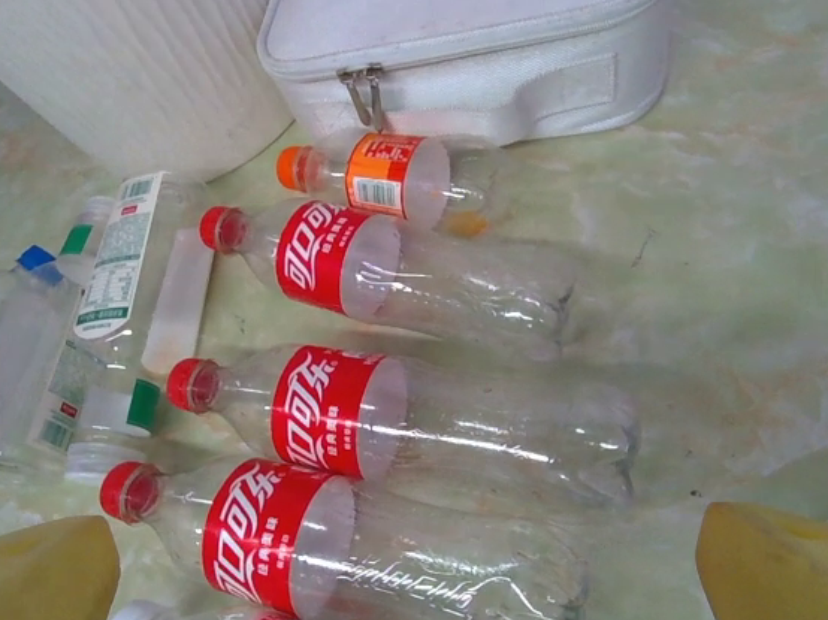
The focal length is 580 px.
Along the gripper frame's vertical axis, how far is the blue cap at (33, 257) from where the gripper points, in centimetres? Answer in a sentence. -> The gripper's vertical error to the blue cap at (33, 257), expressed in its own frame, is 6.9 cm down.
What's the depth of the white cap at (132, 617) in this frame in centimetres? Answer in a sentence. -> Relative to the camera, the white cap at (132, 617) sits at a depth of 26.1 cm.
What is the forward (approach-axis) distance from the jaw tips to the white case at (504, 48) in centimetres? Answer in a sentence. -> For the fingertips to be even with the white case, the arm must advance 28.2 cm.
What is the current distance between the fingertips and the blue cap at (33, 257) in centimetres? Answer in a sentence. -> Measured at the fingertips, my distance to the blue cap at (33, 257) is 43.0 cm.
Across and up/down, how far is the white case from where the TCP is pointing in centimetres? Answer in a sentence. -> Getting the TCP in line with the white case takes 5.9 cm right and 7.0 cm up.
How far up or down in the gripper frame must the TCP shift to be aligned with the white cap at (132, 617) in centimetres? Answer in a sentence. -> In the wrist camera image, the vertical offset of the white cap at (132, 617) from the gripper's pointing line is 16.3 cm down.
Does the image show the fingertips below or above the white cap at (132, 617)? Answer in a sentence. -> The fingertips appear above the white cap at (132, 617) in the image.
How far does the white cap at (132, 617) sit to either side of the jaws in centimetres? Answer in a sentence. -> In the left-right direction, the white cap at (132, 617) is displaced from the claw by 12.1 cm left.
